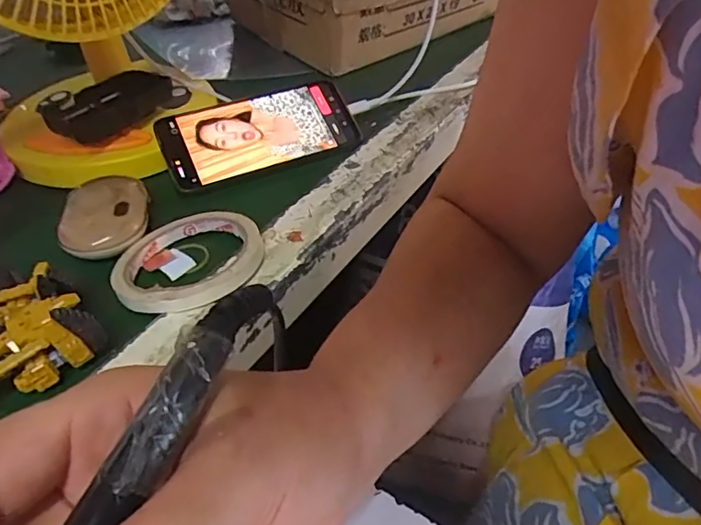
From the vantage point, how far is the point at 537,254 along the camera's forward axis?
12.72 inches

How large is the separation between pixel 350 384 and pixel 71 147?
0.366m

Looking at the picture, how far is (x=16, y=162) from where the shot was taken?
0.442m

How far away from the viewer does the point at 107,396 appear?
149mm

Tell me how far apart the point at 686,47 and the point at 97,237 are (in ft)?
1.168

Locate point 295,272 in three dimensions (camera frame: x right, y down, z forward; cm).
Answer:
(-3.7, 0.6, 36.2)

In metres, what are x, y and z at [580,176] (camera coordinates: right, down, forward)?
(0.095, -0.036, 0.222)

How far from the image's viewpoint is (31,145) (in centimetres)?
44.4

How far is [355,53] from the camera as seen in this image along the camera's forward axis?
598mm

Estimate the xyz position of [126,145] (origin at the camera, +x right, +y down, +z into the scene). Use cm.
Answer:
(-18.9, -9.9, 45.1)

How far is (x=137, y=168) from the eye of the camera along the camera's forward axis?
44.7 centimetres

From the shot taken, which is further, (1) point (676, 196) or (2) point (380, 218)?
(2) point (380, 218)

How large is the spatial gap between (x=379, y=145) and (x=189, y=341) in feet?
1.138

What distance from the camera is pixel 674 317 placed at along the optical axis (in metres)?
0.197

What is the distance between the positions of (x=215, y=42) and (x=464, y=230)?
63.1 centimetres

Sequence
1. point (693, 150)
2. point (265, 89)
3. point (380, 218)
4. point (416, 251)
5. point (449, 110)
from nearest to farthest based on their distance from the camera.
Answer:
point (693, 150) → point (416, 251) → point (380, 218) → point (449, 110) → point (265, 89)

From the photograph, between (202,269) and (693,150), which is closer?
(693,150)

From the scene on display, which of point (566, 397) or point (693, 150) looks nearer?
point (693, 150)

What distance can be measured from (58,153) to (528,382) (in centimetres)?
42.2

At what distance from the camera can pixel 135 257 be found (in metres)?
0.373

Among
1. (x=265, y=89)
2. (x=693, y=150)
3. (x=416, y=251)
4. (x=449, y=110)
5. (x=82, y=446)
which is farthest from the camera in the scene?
(x=265, y=89)

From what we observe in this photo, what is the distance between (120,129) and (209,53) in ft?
1.250

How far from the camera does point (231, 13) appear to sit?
747mm
